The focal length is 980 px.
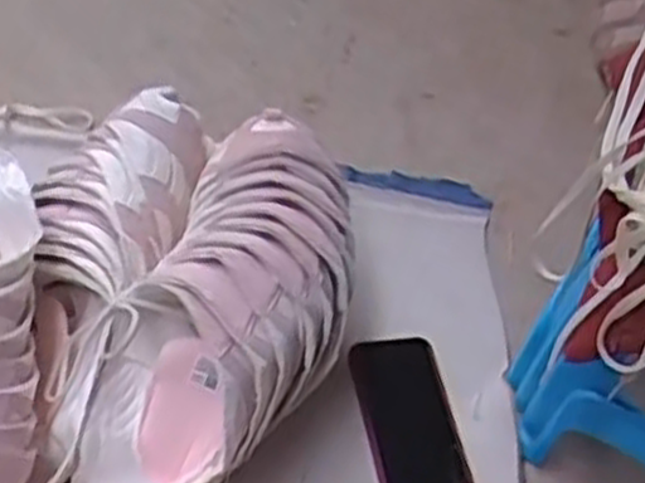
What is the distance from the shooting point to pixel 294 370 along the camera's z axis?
790 mm

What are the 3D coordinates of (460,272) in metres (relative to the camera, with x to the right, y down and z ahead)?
(0.152, 0.034, 1.093)

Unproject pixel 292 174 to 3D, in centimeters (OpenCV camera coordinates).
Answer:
(-2.7, -6.1, 89.2)

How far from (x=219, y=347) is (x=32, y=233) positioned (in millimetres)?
193

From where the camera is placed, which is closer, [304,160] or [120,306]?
[120,306]

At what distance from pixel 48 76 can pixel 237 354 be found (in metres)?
0.55

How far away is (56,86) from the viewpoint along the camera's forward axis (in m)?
1.14

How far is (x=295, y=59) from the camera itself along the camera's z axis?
1.25 metres

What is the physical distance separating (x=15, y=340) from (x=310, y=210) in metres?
0.28

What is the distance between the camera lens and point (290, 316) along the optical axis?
0.79 metres

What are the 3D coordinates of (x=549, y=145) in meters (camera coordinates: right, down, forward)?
(0.255, -0.108, 1.113)

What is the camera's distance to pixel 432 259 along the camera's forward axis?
1096mm

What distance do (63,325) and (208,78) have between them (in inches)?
18.64

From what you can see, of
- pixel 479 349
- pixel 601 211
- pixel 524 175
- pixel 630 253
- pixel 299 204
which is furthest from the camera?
pixel 524 175

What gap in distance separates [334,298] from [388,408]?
0.13 metres

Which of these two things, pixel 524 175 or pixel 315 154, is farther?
pixel 524 175

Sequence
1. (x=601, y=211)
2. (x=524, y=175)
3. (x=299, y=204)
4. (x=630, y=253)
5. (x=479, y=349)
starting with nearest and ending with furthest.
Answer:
(x=630, y=253), (x=601, y=211), (x=299, y=204), (x=479, y=349), (x=524, y=175)

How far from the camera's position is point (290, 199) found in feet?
2.87

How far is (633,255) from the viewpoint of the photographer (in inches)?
26.35

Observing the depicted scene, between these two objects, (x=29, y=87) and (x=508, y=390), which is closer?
(x=508, y=390)

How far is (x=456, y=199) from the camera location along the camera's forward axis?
3.711ft

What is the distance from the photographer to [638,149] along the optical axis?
71.1 centimetres

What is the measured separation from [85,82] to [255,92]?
21.0 centimetres
